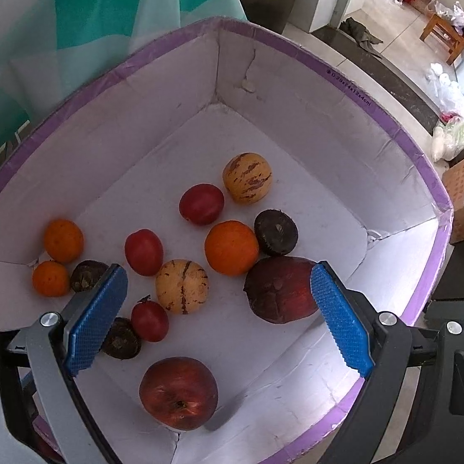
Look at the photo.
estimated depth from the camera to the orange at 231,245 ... 19cm.
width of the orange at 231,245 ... 4cm.
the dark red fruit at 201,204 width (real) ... 4cm.
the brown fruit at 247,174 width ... 4cm.
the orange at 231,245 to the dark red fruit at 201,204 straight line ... 4cm.
